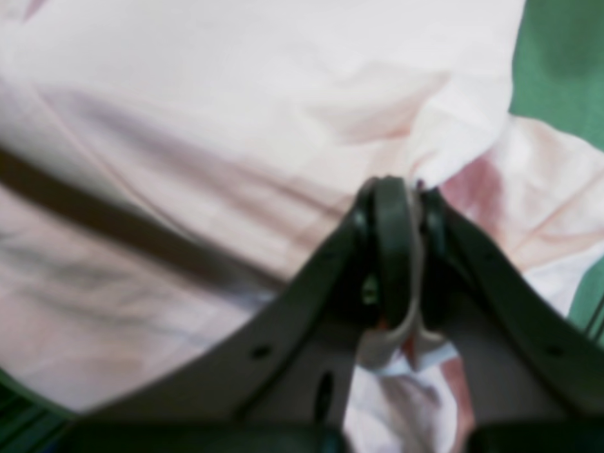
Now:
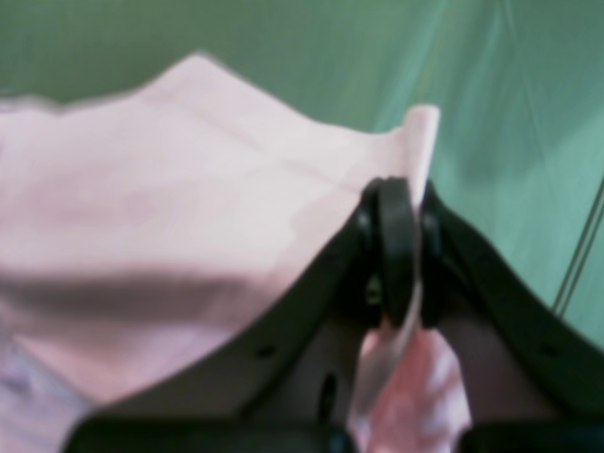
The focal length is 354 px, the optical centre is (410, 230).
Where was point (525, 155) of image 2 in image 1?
out of view
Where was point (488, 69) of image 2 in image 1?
out of view
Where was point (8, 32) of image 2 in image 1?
out of view
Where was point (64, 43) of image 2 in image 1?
out of view
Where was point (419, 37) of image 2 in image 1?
out of view
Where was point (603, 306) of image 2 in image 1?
out of view
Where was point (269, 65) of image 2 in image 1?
out of view
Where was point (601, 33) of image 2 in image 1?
out of view
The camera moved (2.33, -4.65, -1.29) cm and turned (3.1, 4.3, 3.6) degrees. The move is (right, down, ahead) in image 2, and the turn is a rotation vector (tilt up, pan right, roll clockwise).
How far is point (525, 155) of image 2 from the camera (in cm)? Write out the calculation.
In image 1: out of view, so can't triangulate
Depth by eye ≈ 21.1 cm
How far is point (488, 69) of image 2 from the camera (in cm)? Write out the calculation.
In image 1: out of view, so can't triangulate
Depth by eye ≈ 20.6 cm
